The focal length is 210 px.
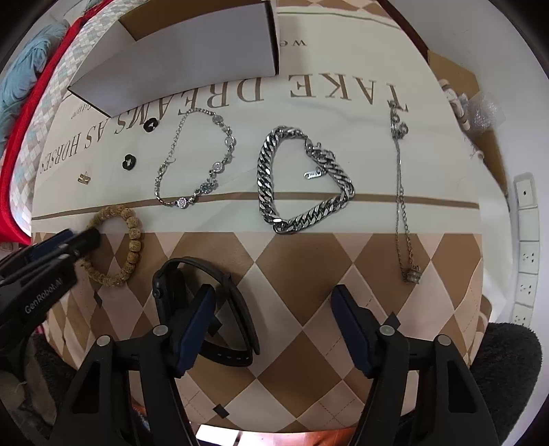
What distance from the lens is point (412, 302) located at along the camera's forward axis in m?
0.116

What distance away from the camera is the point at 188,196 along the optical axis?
0.438 feet

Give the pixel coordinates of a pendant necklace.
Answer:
(400, 192)

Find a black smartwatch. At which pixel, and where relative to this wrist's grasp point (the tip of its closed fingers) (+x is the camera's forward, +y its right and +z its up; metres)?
(233, 309), offset (-0.015, -0.023, -0.007)

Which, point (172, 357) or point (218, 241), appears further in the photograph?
point (218, 241)

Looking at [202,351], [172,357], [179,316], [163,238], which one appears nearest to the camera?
[172,357]

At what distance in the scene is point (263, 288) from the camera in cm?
12.6

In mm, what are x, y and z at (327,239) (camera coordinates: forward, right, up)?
(124, 32, -4)

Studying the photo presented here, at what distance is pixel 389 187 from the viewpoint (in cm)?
12.1

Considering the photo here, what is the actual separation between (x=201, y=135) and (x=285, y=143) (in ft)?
0.202

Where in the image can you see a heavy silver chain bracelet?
(302,213)

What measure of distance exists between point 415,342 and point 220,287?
0.114 meters

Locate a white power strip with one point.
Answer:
[527,247]

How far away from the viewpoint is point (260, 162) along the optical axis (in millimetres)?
129

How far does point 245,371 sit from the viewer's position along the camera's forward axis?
0.124 m

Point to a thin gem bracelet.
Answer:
[220,165]

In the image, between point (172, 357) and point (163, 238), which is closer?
point (172, 357)

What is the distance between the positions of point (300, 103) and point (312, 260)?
0.109 m

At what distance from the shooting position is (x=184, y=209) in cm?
13.3

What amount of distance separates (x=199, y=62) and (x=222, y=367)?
8.67 inches

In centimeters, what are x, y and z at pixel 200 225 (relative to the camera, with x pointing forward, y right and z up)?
(13.2, -4.7, 0.5)

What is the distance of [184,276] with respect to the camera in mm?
131
